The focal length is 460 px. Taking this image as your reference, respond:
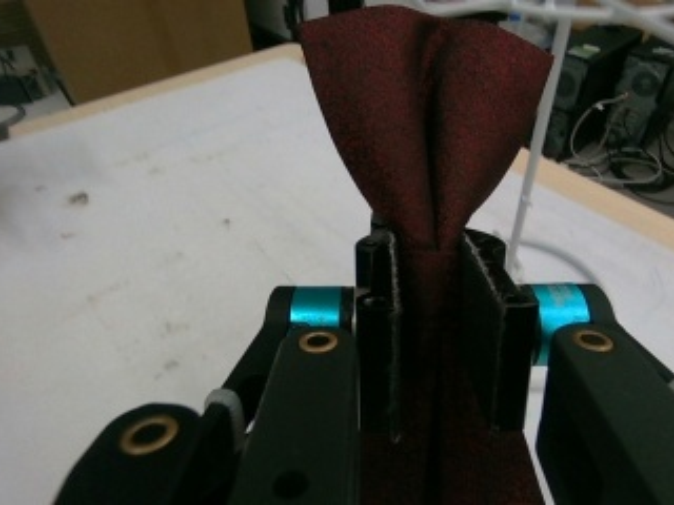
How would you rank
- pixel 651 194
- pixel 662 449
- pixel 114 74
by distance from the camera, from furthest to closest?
pixel 114 74, pixel 651 194, pixel 662 449

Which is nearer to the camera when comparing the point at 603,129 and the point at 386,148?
the point at 386,148

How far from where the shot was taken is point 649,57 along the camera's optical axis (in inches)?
54.83

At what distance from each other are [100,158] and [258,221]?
224 millimetres

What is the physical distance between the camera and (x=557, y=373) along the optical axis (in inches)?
2.71

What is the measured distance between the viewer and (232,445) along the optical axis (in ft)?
0.226

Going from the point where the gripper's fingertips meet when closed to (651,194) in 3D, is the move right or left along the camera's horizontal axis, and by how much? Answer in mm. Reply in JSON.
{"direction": "right", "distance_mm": 1031}

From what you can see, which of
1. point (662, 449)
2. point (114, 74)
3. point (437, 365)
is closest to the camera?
point (662, 449)

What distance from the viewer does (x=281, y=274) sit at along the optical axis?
358 millimetres

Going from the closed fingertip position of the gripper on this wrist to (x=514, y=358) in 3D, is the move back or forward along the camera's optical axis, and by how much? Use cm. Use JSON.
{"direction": "back", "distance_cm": 3.3}

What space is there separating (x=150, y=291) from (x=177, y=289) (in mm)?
21

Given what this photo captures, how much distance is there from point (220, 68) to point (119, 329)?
1.703ft

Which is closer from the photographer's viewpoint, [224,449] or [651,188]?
[224,449]

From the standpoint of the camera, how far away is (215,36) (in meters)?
1.932

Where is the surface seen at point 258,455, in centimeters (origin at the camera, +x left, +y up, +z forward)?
(0.9, -2.2, 5.1)

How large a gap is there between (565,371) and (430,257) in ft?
0.140

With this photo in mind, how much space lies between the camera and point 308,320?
87mm

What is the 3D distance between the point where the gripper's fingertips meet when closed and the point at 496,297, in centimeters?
3.3

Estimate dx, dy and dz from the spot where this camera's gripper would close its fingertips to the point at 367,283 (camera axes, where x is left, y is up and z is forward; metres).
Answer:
(0.013, 0.000, -0.020)

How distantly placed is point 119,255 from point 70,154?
206 millimetres

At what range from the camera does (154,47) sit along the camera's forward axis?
72.37 inches

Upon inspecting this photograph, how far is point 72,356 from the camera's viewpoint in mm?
321

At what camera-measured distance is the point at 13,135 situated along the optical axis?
0.572 metres

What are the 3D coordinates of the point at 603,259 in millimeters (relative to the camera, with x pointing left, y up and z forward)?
(-209, -6, 341)

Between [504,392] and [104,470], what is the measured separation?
0.062 meters

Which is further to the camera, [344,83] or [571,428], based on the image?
[344,83]

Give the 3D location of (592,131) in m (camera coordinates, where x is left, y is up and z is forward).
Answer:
(-0.939, 0.445, 1.595)
